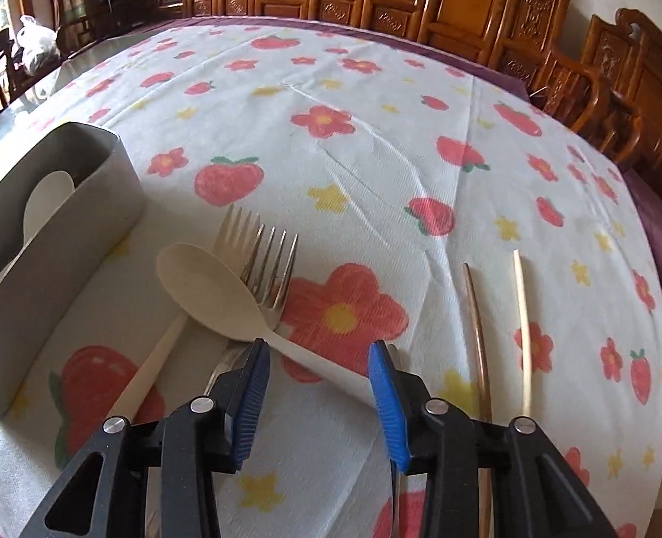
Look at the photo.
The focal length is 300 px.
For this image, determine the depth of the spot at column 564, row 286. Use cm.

17.8 cm

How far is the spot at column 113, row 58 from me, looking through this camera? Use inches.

15.2 in

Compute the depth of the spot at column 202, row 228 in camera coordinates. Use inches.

6.8 in

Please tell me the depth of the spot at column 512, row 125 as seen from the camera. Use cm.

30.5 cm

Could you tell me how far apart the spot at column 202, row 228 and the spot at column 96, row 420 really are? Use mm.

129 mm

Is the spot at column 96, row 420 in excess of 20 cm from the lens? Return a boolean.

False

